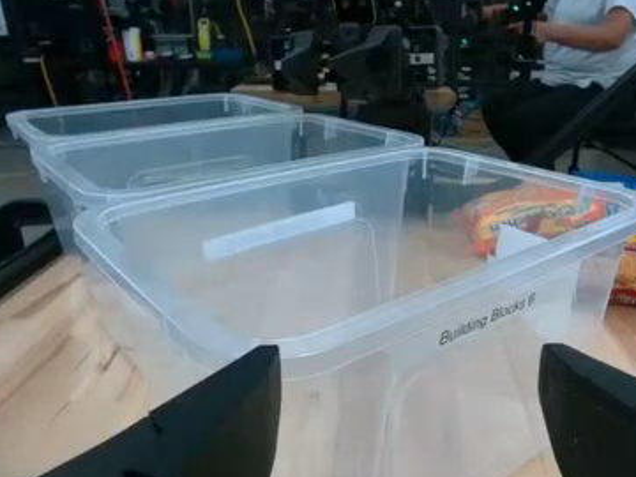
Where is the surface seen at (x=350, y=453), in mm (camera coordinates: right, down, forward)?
(13, 87, 226)

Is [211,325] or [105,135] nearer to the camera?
[211,325]

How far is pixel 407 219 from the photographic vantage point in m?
0.451

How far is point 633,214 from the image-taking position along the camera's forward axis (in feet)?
0.956

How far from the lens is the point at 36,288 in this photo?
0.578 metres

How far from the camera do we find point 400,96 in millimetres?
528

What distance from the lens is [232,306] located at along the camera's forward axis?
0.372 meters

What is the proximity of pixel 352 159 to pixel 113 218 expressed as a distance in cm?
16.6

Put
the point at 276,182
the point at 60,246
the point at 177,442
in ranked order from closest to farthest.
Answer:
the point at 177,442
the point at 276,182
the point at 60,246

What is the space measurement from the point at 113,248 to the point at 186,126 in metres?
0.293

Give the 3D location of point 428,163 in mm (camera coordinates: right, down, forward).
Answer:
(83, -56, 426)

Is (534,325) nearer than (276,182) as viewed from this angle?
Yes

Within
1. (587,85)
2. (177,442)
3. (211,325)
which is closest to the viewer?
(177,442)

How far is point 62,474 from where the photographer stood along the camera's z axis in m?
0.062

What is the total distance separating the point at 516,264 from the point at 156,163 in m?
0.374

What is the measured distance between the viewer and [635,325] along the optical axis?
48.4cm

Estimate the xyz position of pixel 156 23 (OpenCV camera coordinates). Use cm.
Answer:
(-111.4, -148.5, 412.4)

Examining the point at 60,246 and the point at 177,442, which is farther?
the point at 60,246

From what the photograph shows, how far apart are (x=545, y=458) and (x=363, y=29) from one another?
0.404m

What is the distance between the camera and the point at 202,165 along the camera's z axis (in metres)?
0.547

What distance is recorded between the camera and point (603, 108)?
69.8cm

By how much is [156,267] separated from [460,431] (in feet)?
0.620

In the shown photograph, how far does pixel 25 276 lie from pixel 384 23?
0.436m
